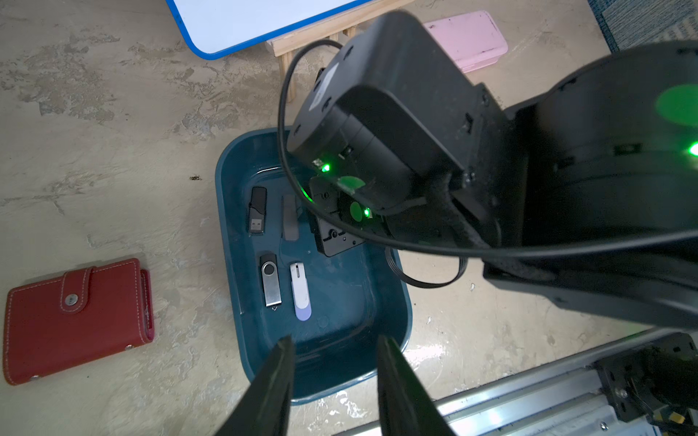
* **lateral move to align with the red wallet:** left 0.237 m
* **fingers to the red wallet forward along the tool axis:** 0.095 m
